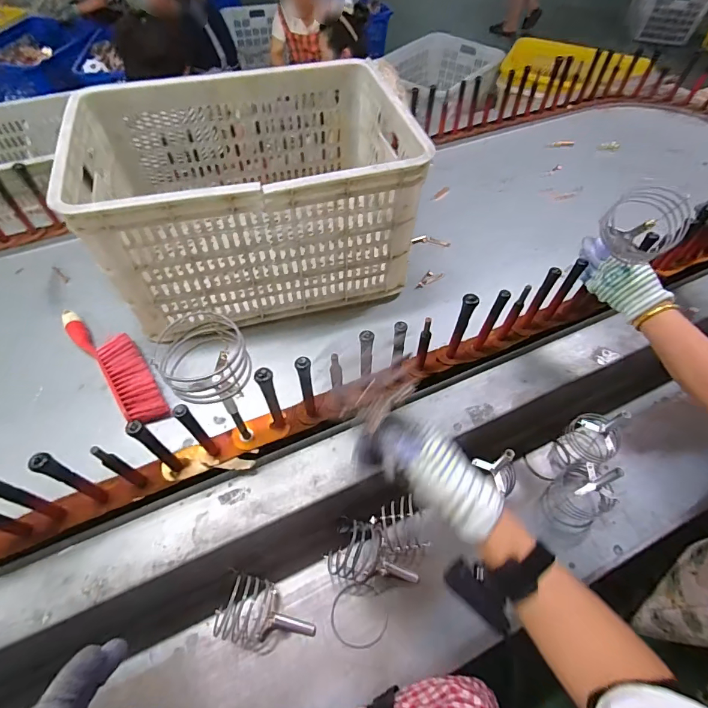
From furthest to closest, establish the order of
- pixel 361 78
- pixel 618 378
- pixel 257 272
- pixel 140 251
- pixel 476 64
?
pixel 476 64, pixel 618 378, pixel 361 78, pixel 257 272, pixel 140 251

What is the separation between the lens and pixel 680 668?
1.07 m

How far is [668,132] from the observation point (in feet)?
3.55

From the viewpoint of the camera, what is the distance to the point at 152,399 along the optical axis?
625mm

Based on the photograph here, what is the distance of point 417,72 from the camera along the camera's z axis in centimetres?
242.1

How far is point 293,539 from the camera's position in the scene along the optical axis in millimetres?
684

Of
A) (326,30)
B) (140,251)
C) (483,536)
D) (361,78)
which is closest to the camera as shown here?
(483,536)

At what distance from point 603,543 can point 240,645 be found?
623 mm

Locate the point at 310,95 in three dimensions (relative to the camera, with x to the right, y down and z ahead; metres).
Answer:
(-0.082, -0.490, 0.760)

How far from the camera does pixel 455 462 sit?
402mm

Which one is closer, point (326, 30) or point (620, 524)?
point (620, 524)

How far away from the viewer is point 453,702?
0.46 meters

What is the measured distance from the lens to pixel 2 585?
518 mm

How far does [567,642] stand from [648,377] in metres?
0.69

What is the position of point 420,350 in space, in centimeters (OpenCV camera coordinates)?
(10.7, -0.6, 64.5)

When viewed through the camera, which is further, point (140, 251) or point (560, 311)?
point (560, 311)

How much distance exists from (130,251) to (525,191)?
0.93 m

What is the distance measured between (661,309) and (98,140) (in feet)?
3.09

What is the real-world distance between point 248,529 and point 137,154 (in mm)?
705

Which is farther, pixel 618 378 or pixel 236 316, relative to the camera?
pixel 618 378

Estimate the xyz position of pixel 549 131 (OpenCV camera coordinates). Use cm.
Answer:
(54.6, -62.0, 112.0)

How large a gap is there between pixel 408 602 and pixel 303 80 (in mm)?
928

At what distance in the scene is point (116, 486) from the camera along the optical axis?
56.0 cm
